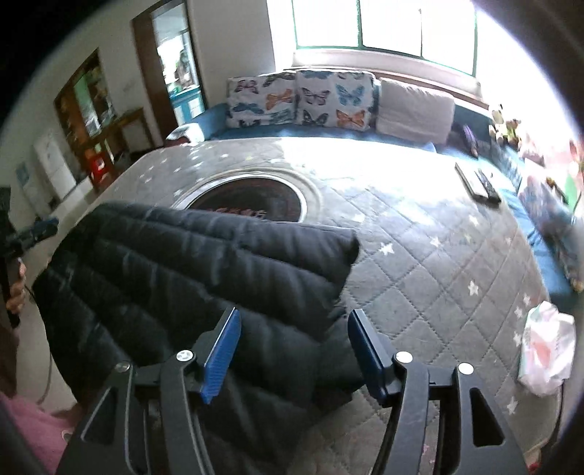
> Need depth of pixel x=442, y=149 from the camera.
The camera depth at pixel x=442, y=149 is 116.9cm.
> Need depth of pixel x=195, y=306 from the camera.
The camera depth at pixel x=195, y=306 is 15.9cm.
> Need depth of pixel x=122, y=355 from the camera.
The camera depth at pixel x=122, y=355 is 13.9cm.
